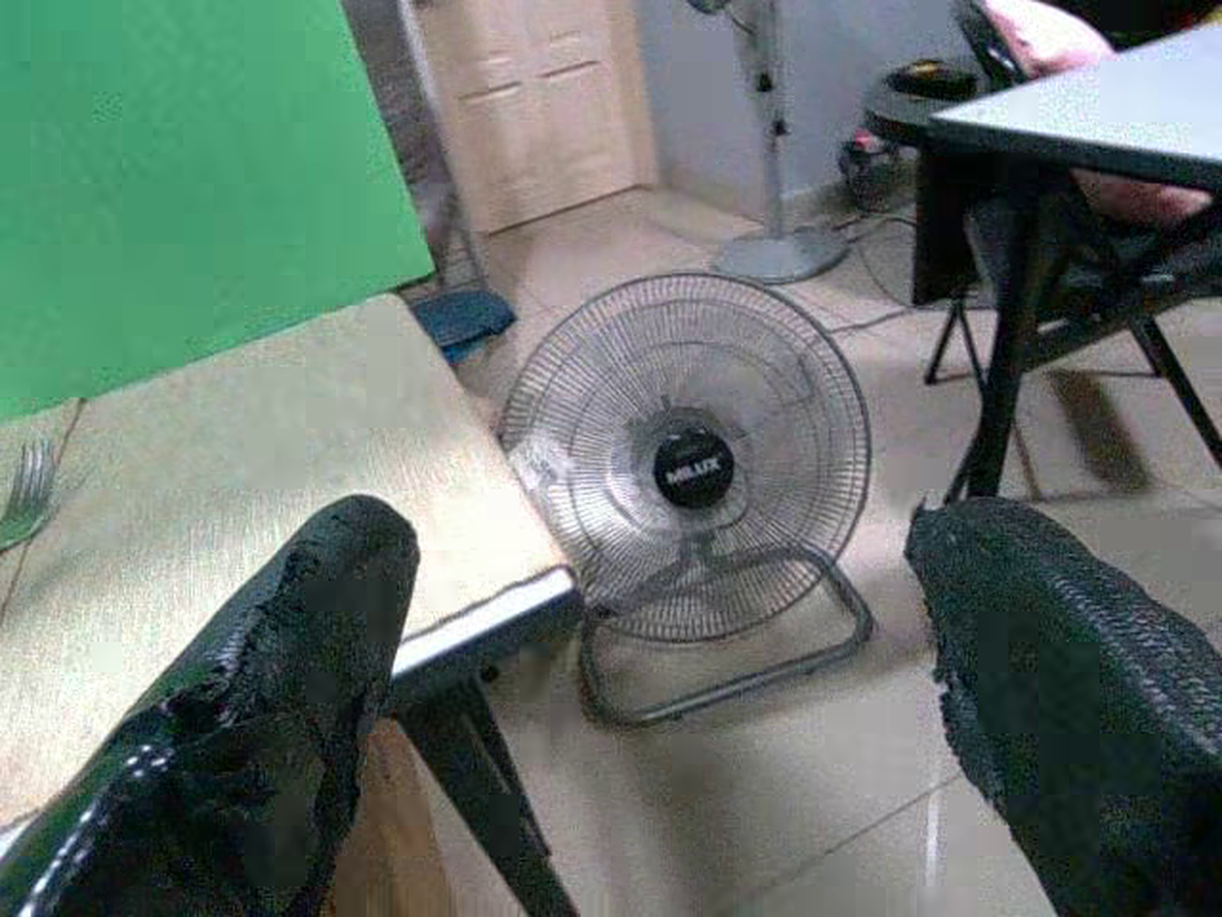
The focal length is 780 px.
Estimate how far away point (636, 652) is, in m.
1.017
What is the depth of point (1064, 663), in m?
0.068
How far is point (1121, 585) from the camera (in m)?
0.071
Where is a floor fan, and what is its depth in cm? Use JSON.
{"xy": [692, 461], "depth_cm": 81.6}
